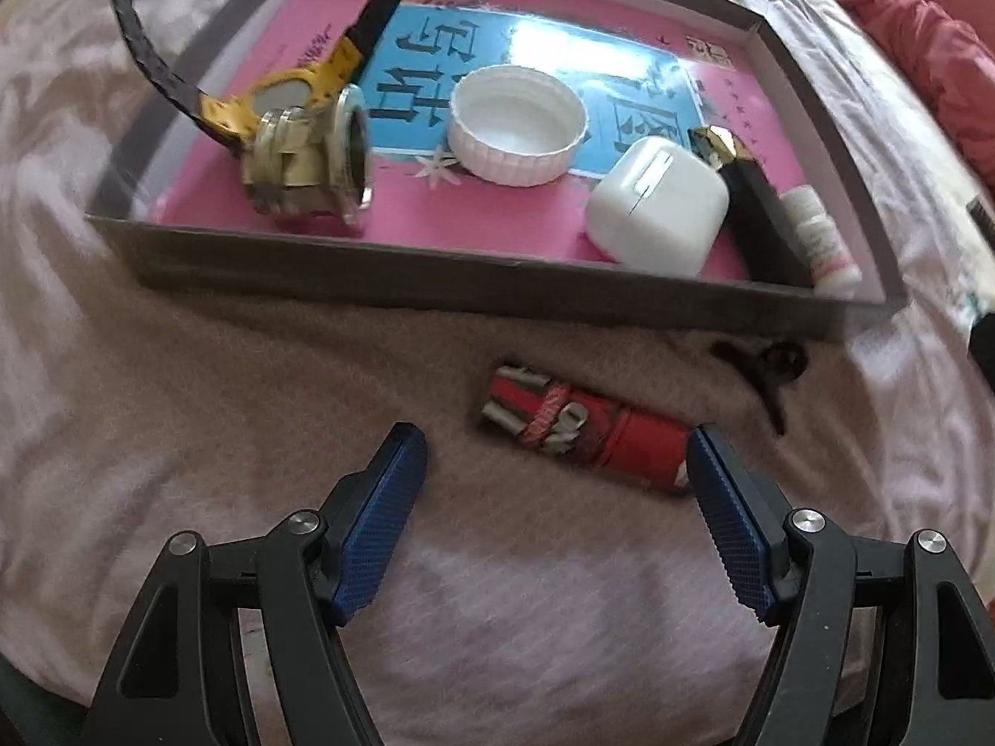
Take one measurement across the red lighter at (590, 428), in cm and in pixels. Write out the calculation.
Real size ≈ 2.2 cm
Opposite edges: (578, 465), (603, 395)
Size in the image = √((603 − 578)² + (465 − 395)²) = 74 px
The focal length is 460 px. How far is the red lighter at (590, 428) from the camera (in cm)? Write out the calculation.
Depth = focal length × real size ÷ size in the image = 460 × 2.2 ÷ 74 = 13.7 cm
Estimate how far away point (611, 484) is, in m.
0.136
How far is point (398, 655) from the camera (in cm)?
9.4
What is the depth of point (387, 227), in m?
0.142
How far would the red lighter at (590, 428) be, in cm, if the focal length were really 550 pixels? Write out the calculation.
Depth = focal length × real size ÷ size in the image = 550 × 2.2 ÷ 74 = 16.4 cm
